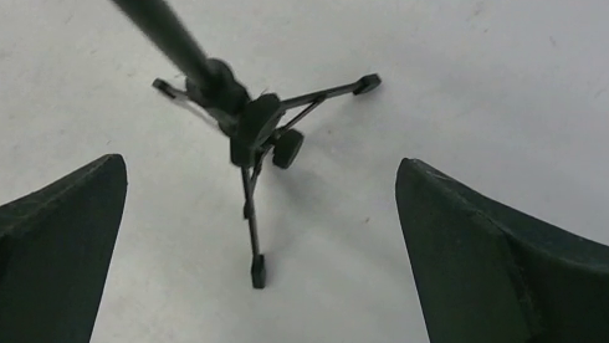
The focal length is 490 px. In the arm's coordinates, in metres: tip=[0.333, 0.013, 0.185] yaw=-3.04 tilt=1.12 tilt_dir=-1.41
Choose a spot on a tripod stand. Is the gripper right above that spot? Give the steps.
Tripod stand: at (254, 129)
Going straight down, the gripper lands at: (293, 205)
Gap right in the picture ≈ -0.006 m
Gap up in the picture ≈ 0.021 m
Picture right, in the arm's axes = (cos(yaw), sin(yaw)) = (cos(-3.04), sin(-3.04)) = (-0.995, -0.101)
Picture up, in the arm's axes = (-sin(yaw), cos(yaw)) = (0.101, -0.995)
Move = gap right × picture right + gap up × picture up = -0.006 × (-0.995, -0.101) + 0.021 × (0.101, -0.995) = (0.008, -0.020) m
Goal = tip + move = (0.333, 0.013) + (0.008, -0.020) = (0.341, -0.007) m
Length of the move = √(0.008² + (-0.020)²) = 0.022 m
Lined up (within 0.02 m)? 0.022 ≥ 0.02, so no
